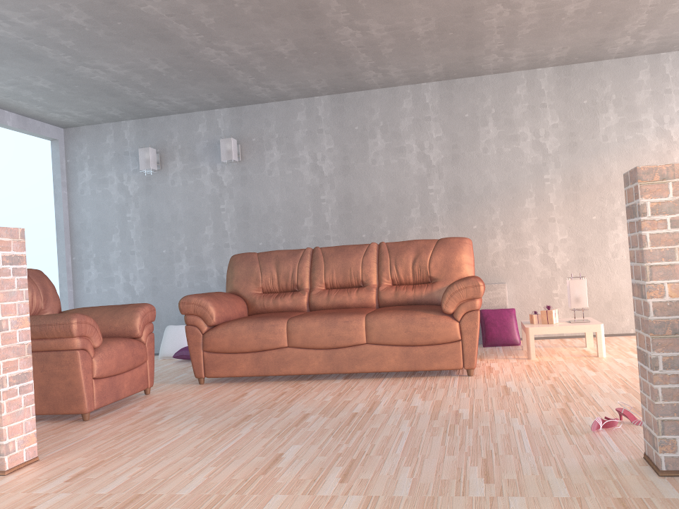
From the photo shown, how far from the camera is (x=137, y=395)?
4276 mm

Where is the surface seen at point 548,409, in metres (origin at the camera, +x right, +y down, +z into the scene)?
(1.05, 0.78, 3.12)

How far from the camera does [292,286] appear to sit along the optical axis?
16.8ft

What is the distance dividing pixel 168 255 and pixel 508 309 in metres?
3.43

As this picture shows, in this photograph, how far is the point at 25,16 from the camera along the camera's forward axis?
3.90 m

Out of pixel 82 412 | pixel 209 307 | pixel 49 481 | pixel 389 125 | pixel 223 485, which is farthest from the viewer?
pixel 389 125

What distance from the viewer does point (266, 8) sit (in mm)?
4020

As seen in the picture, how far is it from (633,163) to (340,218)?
106 inches

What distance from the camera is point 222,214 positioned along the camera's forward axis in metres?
6.35

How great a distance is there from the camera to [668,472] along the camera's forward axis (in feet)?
6.90

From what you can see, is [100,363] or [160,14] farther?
[160,14]

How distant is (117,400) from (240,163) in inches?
121

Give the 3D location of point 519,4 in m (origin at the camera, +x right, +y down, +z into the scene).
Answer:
(1.22, -1.69, 4.22)

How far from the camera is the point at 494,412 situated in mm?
3129

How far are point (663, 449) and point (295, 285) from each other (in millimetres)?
3356

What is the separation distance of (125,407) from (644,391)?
2.97 m

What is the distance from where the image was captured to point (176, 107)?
6.20 metres

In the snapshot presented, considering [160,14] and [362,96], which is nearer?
[160,14]

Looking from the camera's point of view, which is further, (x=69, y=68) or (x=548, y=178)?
(x=548, y=178)

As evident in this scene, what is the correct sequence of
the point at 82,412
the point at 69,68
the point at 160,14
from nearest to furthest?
the point at 82,412, the point at 160,14, the point at 69,68

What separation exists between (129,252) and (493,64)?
4072mm

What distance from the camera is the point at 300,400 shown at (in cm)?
374

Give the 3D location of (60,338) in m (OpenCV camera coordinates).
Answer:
(-1.57, 0.47, 3.53)
